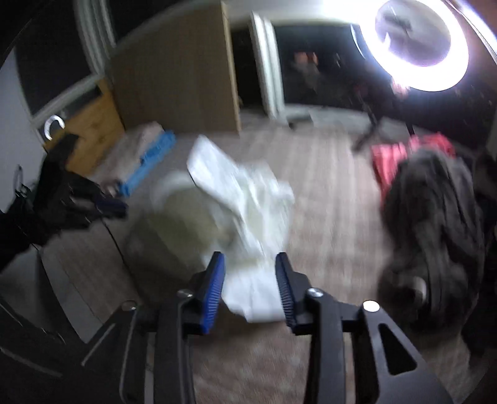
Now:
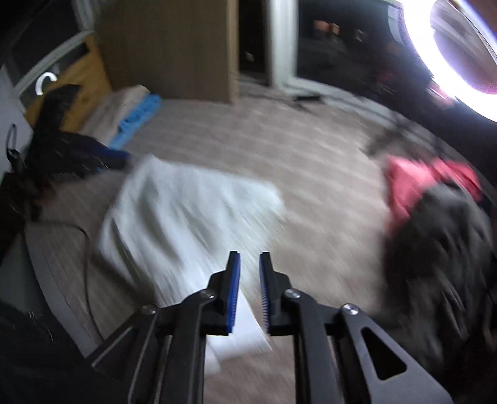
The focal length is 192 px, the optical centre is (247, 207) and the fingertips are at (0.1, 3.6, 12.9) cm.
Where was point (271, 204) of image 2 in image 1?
[283, 200]
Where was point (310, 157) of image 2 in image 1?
[309, 163]
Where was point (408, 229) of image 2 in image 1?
[398, 188]
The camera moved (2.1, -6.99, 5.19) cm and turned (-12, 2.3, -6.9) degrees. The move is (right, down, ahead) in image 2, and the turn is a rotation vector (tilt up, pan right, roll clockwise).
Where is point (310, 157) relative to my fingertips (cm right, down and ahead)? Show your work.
In image 1: (309, 163)
Lens distortion: small
Without the rotation = (309, 163) rotated by (12, -2.3, 6.9) degrees = (312, 127)
Parallax in y = 127 - 157 = -30 px
Pixels from centre = 127 - 207 = -80 px
Depth = (focal length * move down - pixels from centre * move ahead) / parallax = (192 * (-6.99) - (-80) * 5.19) / (-30) = (-1342.08 - (-415.2)) / (-30) = -926.88 / (-30) = 30.9 cm
Right of the camera ≈ 10.7 cm
Down from the camera ≈ -8.6 cm
Offset = (right, down, depth) - fingertips = (10.7, -8.6, 30.9) - (0.1, 3.6, 12.9) = (10.6, -12.2, 18.0) cm
If I closed now, would that point be between the fingertips? no
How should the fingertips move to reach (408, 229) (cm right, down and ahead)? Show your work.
In image 1: (398, 188)
Lens distortion: too large to triangulate
Depth by eye ≈ 20.1 cm
Right of the camera ≈ 23.0 cm
Down from the camera ≈ 3.1 cm
Offset = (right, down, depth) - fingertips = (23.0, 3.1, 20.1) - (0.1, 3.6, 12.9) = (22.9, -0.5, 7.2) cm
If I closed now, would that point be between the fingertips? no
